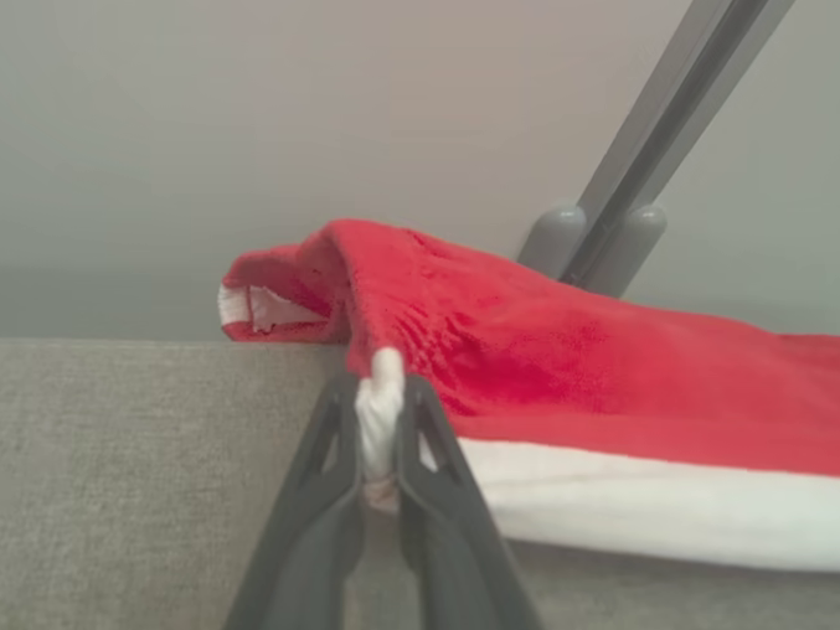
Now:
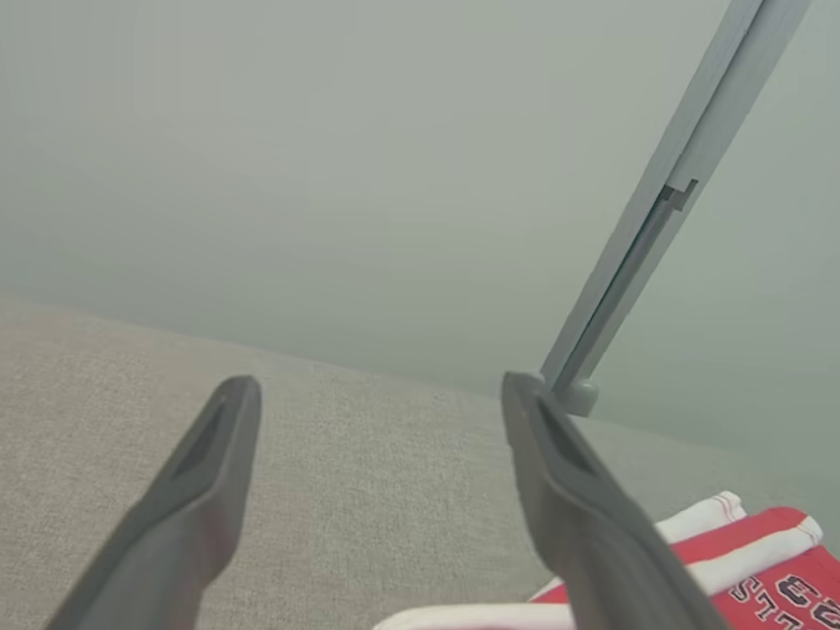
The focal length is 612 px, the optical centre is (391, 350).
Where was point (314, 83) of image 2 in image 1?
out of view
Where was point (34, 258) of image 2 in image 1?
out of view
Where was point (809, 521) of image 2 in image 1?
out of view
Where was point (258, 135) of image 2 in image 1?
out of view
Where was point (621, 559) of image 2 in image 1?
on the gripper
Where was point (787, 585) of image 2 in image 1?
out of view
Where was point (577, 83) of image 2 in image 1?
out of view
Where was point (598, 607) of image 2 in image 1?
on the gripper
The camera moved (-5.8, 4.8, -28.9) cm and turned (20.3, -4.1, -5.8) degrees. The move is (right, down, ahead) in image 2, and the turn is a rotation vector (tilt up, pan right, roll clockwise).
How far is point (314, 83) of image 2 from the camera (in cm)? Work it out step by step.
Same point in image 1: out of view, so can't triangulate
Depth ≈ 53.2 cm
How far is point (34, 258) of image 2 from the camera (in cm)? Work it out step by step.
Same point in image 1: out of view, so can't triangulate
Depth ≈ 59.4 cm
